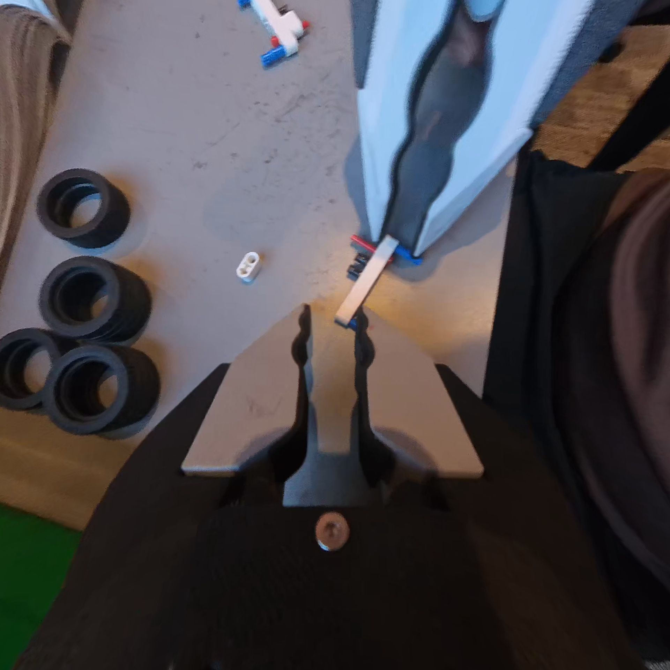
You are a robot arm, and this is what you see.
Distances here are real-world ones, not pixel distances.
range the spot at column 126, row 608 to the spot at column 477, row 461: 0.069 m
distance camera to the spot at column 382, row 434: 0.071 m
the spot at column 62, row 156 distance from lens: 0.175 m
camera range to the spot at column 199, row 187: 0.169 m
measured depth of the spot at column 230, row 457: 0.066 m
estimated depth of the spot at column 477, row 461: 0.065 m
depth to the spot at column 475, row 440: 0.070 m
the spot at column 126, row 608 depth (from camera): 0.041 m
